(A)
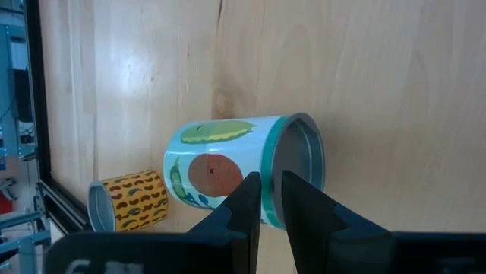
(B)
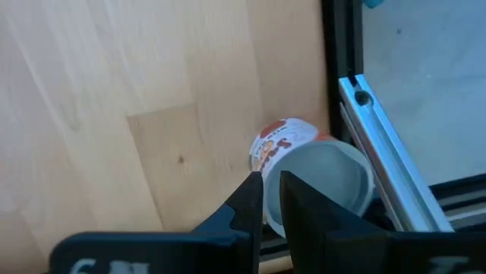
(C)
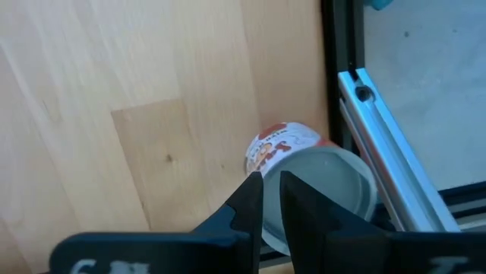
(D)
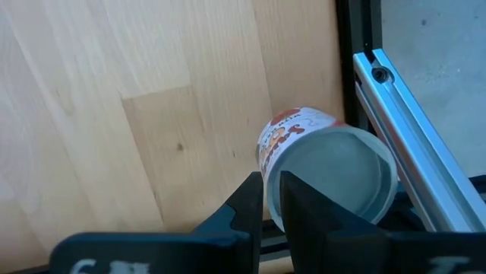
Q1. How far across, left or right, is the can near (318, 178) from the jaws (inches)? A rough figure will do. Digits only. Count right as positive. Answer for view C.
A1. 1

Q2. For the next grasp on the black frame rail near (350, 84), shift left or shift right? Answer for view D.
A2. right

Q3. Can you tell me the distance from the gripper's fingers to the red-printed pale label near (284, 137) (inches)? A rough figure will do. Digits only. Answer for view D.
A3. 1

